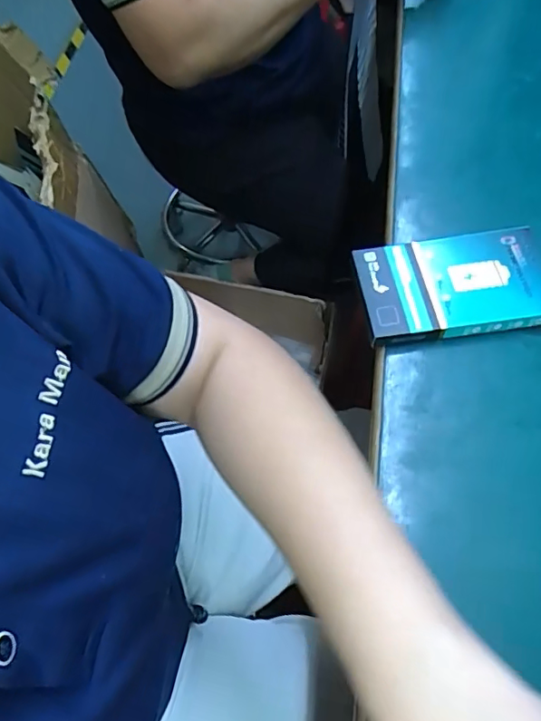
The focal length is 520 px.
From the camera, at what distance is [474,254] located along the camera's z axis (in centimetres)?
37.0

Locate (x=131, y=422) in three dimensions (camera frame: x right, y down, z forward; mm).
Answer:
(-72, 32, 274)

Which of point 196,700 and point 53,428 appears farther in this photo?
point 196,700

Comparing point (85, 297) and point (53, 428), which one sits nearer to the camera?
point (53, 428)

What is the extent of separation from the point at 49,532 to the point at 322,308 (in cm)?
64.0

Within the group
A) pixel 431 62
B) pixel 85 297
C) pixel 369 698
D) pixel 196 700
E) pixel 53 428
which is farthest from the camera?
pixel 431 62

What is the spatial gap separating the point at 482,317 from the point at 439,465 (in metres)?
0.103

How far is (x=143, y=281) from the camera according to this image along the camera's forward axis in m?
0.281

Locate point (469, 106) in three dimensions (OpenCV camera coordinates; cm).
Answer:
(17.7, -22.6, 45.9)

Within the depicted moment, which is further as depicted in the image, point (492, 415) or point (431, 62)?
point (431, 62)

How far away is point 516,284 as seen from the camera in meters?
0.353

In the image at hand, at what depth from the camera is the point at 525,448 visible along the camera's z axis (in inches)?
12.35

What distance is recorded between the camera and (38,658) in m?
0.212

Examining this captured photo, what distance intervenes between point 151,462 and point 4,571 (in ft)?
0.304

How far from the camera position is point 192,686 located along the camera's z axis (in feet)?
1.441

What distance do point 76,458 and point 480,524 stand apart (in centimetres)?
21.8

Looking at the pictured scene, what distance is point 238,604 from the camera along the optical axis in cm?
52.5

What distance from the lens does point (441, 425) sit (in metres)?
0.322

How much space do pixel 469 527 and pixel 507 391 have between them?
0.092 metres

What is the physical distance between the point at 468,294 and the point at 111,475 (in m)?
0.251

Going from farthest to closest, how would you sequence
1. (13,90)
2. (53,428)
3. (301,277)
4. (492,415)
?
(301,277) > (13,90) > (492,415) > (53,428)

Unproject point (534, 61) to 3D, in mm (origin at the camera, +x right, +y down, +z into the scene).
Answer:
(254, -289, 497)

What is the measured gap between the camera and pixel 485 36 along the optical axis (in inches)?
20.61
